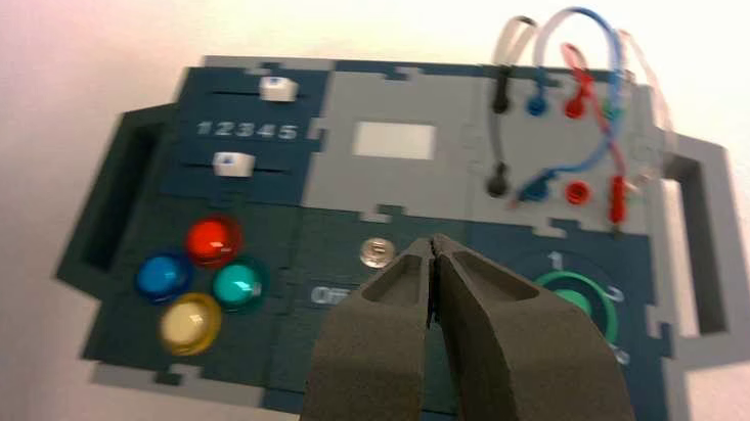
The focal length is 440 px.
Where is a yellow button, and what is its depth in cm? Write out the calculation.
Location: (190, 319)
Edge pixels: (190, 293), (190, 354)
Apparent size = 354 − 293 = 61 px
Real size ≈ 3.2 cm
Depth = focal length × real size / apparent size = 440 × 3.2 / 61 = 23.1 cm
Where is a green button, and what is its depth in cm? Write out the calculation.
Location: (235, 282)
Edge pixels: (216, 298), (255, 272)
Apparent size = √((255 − 216)² + (298 − 272)²) = 47 px
Real size ≈ 2.5 cm
Depth = focal length × real size / apparent size = 440 × 2.5 / 47 = 23.4 cm
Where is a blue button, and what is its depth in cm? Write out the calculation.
Location: (164, 277)
Edge pixels: (139, 270), (188, 286)
Apparent size = √((188 − 139)² + (286 − 270)²) = 52 px
Real size ≈ 2.9 cm
Depth = focal length × real size / apparent size = 440 × 2.9 / 52 = 24.5 cm
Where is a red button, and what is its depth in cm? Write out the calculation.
Location: (215, 232)
Edge pixels: (186, 242), (239, 242)
Apparent size = 239 − 186 = 53 px
Real size ≈ 3.0 cm
Depth = focal length × real size / apparent size = 440 × 3.0 / 53 = 24.9 cm
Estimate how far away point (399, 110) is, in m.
0.284
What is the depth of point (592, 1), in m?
0.387
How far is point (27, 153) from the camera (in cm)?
40.8
